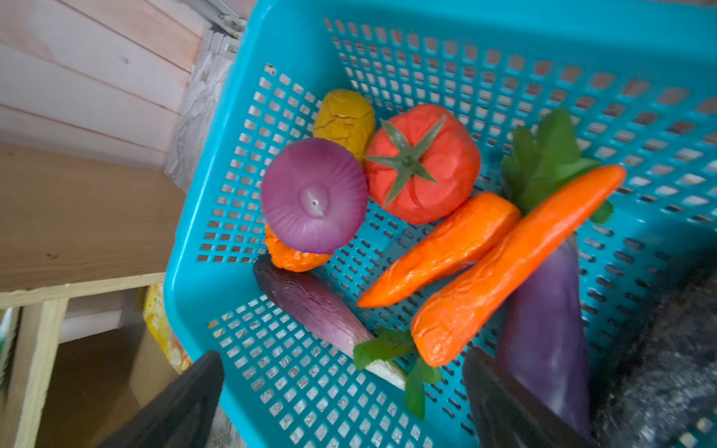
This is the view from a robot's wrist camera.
Prompt: Splitting the photo into two halves along a vertical line through the gripper, is the purple eggplant at pixel x=543, y=310 found in the left or right part?
Response: Right.

Prompt: In the camera image, which side of the purple eggplant at pixel x=543, y=310, right or left, is the one nearer the gripper?
Response: Left.

